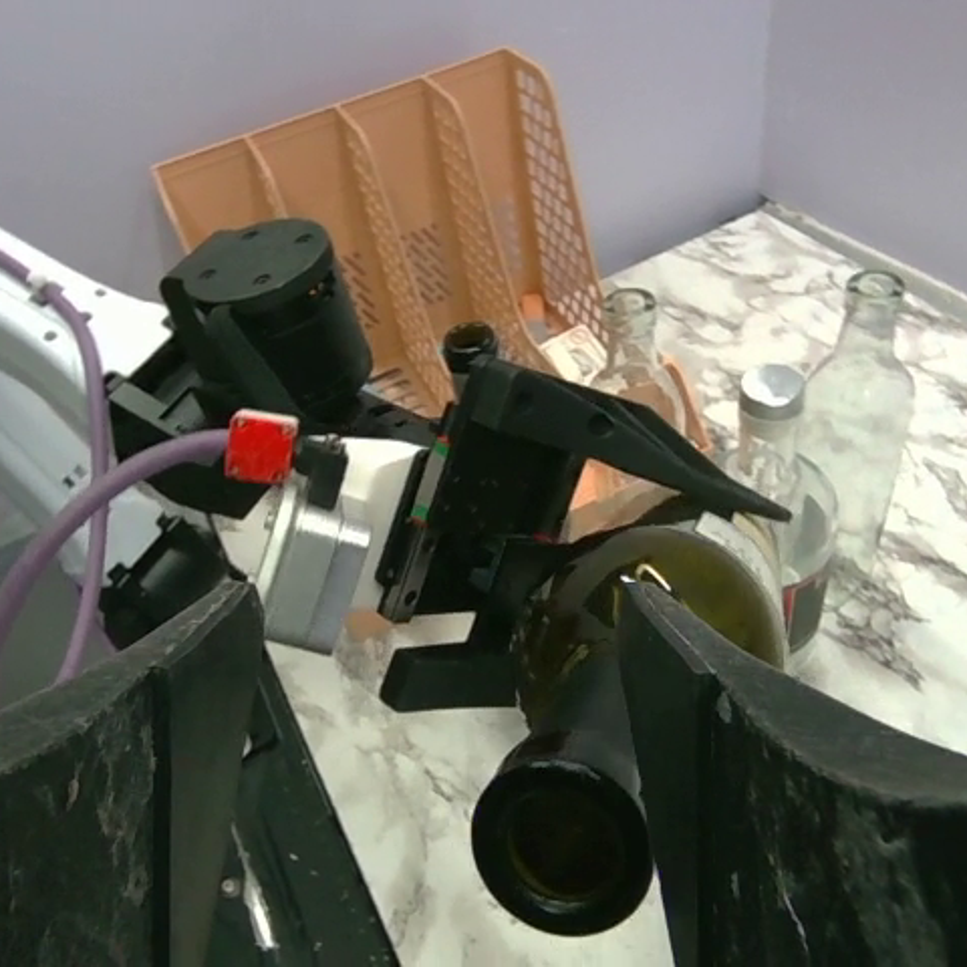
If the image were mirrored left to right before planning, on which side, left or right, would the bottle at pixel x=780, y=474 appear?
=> left
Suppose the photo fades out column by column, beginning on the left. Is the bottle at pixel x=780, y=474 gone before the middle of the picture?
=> no
